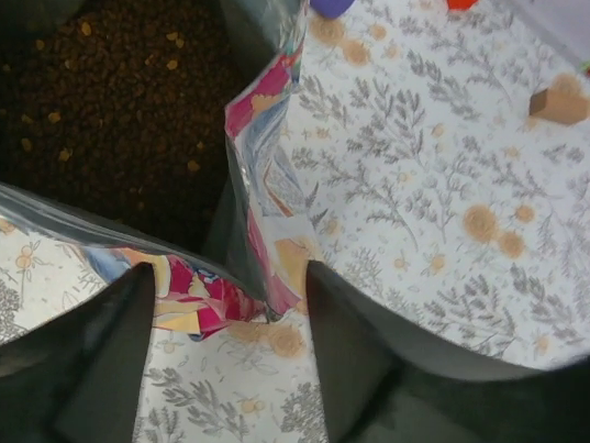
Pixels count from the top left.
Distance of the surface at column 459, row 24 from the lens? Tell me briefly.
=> Depth: 0.562 m.
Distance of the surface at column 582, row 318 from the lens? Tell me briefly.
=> Depth: 0.546 m.
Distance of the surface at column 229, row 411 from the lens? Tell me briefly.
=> Depth: 0.429 m.
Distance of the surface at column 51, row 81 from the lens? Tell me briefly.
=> Depth: 0.292 m.
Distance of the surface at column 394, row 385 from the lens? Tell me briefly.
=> Depth: 0.072 m.
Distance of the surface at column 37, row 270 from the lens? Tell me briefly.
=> Depth: 0.398 m.
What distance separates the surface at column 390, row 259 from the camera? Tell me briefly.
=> 0.495 m from the camera.
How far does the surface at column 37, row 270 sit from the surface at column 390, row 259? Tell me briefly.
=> Around 0.337 m, point to point.
